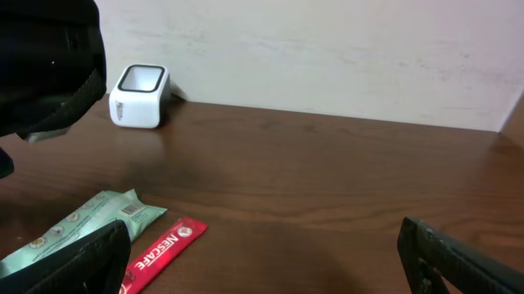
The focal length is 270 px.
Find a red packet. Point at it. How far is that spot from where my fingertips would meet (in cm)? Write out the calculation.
Where the fingertips would meet: pixel (259, 243), depth ≈ 9.5 cm
Red packet: pixel (142, 269), depth ≈ 24.5 cm
Forward = object depth − fingertip depth = 24.5 − 9.5 = 15.0 cm
Right of the fingertips ≈ -10.8 cm
Down from the fingertips ≈ 8.1 cm
Total distance = √(forward² + right² + down²) = √(15.0² + (-10.8)² + 8.1²) = 20.2 cm
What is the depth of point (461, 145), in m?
0.54
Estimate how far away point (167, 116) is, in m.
0.54
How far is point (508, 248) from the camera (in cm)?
31.8
